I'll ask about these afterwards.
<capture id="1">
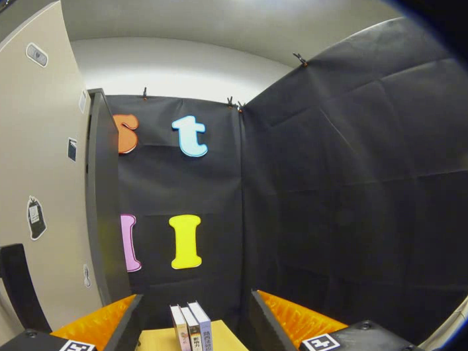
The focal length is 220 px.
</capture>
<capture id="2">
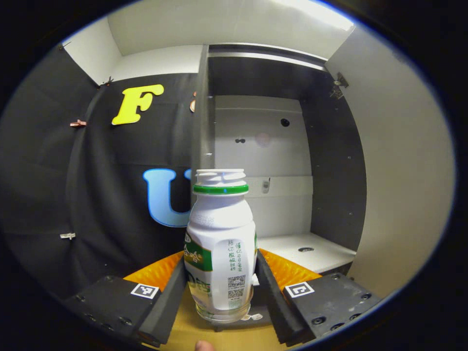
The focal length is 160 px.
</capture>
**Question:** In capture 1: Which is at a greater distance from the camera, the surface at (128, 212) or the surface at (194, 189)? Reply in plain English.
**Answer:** The surface at (194, 189) is more distant.

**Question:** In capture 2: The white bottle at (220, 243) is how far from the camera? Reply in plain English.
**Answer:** 8.1 cm from the camera.

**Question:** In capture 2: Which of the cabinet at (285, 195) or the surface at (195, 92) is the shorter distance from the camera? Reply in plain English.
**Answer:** I'd say the cabinet at (285, 195).

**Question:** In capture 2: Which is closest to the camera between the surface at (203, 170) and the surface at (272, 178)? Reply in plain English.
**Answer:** That's the surface at (203, 170).

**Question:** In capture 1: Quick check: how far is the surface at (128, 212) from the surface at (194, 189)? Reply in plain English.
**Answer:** About 38.2 cm apart.

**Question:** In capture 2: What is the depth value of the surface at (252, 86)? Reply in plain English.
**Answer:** 46.1 cm.

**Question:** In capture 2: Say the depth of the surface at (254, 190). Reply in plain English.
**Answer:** 48.9 cm, roughly.

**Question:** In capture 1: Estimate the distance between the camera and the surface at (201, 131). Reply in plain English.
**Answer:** It's roughly 125.9 cm from the lens.

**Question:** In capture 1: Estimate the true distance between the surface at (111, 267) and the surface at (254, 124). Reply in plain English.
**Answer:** Around 112.4 cm.

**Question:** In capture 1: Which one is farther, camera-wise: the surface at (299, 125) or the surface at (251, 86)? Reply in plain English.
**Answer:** That would be the surface at (251, 86).

